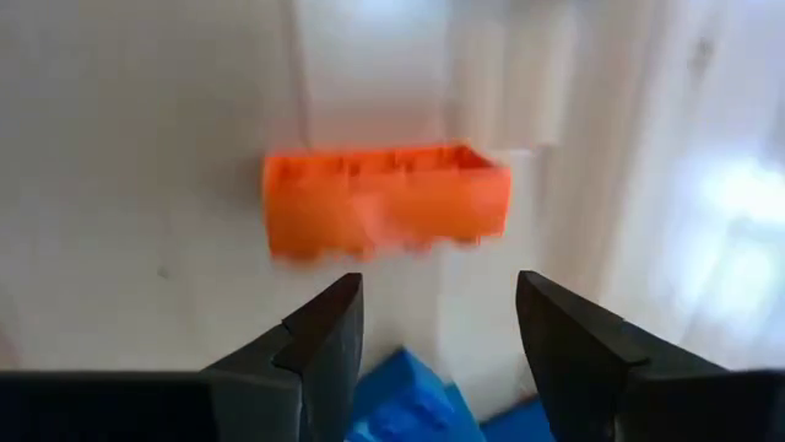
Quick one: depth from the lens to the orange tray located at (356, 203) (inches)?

I'd estimate 4.1 in.

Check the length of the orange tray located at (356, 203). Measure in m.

It's 0.065 m long.

